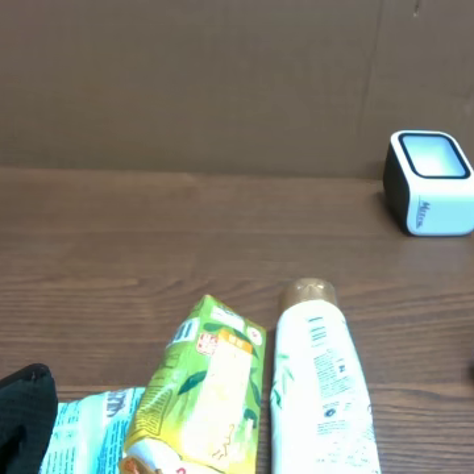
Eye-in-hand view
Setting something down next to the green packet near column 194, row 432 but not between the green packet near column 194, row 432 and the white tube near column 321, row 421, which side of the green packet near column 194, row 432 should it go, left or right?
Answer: Left.
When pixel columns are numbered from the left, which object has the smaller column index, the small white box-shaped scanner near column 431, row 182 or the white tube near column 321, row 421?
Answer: The white tube.
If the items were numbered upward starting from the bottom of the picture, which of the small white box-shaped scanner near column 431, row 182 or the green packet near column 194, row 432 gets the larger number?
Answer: The small white box-shaped scanner.
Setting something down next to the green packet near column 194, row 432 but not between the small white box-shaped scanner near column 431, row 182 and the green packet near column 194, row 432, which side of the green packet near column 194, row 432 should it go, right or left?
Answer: Left.
